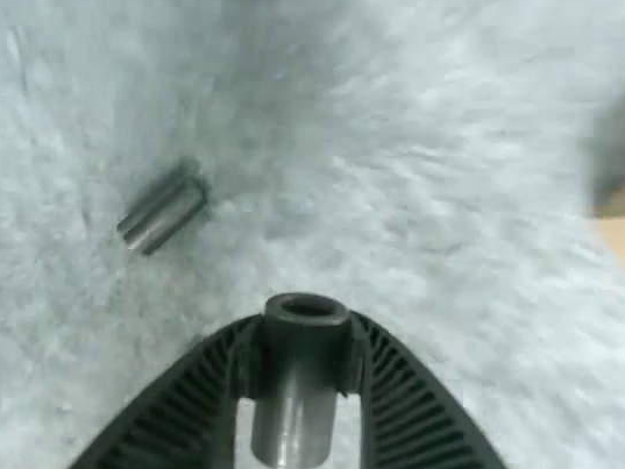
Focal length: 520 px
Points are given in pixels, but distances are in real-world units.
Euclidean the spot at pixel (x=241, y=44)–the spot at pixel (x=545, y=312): 0.165 m
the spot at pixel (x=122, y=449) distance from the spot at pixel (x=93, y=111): 0.166 m
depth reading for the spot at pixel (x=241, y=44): 0.210 m
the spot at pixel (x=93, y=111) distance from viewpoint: 0.212 m
